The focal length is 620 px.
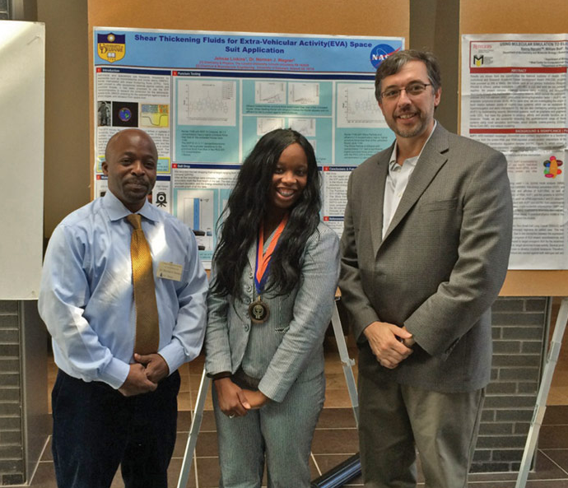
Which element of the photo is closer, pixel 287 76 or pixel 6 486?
pixel 287 76

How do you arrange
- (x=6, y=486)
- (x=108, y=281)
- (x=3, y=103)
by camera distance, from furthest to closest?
(x=6, y=486)
(x=3, y=103)
(x=108, y=281)

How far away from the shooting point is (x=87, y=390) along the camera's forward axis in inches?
67.3

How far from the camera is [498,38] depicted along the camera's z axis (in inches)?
96.5

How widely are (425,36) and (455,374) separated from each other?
460 centimetres

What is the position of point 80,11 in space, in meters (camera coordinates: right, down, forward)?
(-1.83, -2.09, 5.60)

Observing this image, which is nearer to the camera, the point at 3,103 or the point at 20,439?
the point at 3,103

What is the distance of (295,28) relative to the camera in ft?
7.76

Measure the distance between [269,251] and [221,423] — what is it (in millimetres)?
534

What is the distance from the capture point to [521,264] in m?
2.52

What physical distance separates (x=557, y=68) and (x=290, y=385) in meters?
1.67

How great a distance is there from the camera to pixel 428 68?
181 cm

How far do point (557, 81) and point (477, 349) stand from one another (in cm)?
125

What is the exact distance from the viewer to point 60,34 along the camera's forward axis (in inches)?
219

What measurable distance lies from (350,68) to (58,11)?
162 inches

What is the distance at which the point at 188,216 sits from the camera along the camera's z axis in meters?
2.38

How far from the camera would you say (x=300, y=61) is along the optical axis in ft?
7.81

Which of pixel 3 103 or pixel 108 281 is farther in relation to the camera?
pixel 3 103

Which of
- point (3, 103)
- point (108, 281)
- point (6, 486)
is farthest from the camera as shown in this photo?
point (6, 486)

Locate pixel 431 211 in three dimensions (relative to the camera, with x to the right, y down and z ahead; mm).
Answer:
(416, -92, 1760)

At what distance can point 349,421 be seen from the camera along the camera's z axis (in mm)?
3834

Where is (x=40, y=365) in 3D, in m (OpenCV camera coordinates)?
(-1.23, 0.62, 3.13)

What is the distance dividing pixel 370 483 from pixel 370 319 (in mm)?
551
